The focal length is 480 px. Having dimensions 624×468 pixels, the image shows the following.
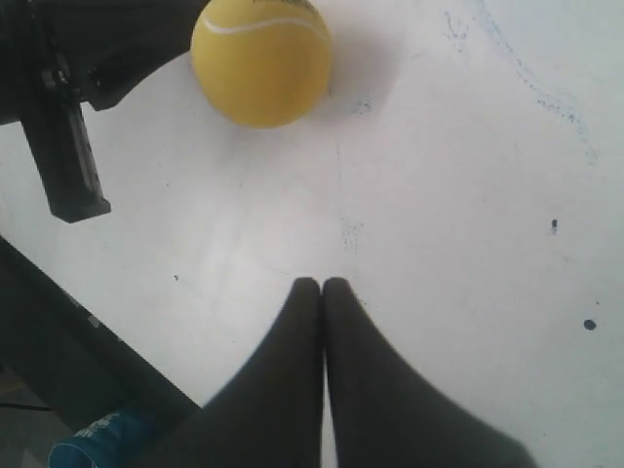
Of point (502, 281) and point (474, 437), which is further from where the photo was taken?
point (502, 281)

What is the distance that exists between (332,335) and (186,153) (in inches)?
9.04

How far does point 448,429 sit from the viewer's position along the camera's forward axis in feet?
0.206

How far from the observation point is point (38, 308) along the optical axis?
39.1 cm

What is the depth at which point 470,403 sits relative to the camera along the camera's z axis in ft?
0.747

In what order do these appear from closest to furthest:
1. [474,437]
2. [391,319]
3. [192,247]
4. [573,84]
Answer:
[474,437] → [573,84] → [391,319] → [192,247]

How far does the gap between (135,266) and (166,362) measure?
6.8 centimetres

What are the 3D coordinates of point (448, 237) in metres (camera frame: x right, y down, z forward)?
(0.064, 0.012, 0.224)

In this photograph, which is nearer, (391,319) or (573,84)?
(573,84)

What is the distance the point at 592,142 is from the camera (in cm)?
19.2

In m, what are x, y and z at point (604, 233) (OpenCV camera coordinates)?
(0.117, 0.009, 0.193)

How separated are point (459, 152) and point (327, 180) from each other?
6.9 cm

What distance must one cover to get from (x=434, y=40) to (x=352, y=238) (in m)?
0.102

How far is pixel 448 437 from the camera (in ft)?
0.199

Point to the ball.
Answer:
[260, 61]

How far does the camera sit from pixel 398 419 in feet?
0.211

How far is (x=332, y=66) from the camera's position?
243 mm

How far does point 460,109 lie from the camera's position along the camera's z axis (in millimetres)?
215
